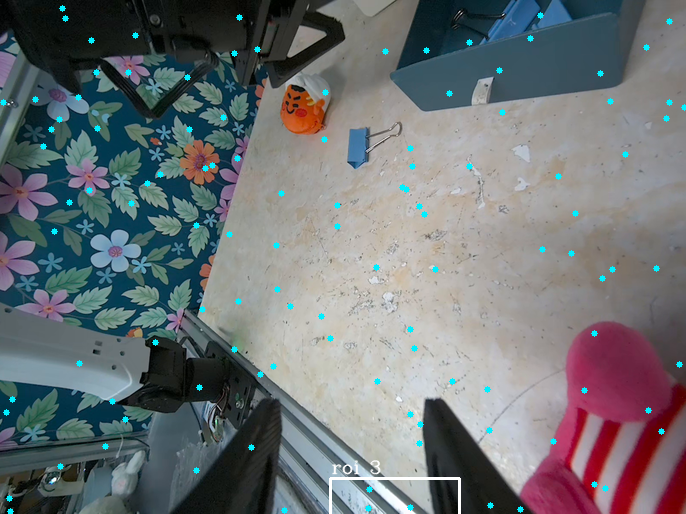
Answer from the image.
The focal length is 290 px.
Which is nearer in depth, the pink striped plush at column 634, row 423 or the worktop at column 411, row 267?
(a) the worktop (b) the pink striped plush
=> b
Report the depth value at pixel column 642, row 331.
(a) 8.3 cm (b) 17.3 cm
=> b
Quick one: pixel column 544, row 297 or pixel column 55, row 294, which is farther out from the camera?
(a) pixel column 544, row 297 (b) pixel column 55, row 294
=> b
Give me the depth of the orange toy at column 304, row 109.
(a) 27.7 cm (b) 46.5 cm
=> b
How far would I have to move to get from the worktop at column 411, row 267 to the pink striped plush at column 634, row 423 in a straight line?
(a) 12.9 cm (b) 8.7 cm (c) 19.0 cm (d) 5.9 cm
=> c
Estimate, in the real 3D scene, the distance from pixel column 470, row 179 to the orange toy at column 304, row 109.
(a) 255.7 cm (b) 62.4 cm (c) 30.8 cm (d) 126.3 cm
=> c
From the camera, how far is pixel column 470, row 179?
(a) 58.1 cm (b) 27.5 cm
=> b
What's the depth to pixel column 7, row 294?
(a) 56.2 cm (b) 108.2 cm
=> a
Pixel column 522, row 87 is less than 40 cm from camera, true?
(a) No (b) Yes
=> b
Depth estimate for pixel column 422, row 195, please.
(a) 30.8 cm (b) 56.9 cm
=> a
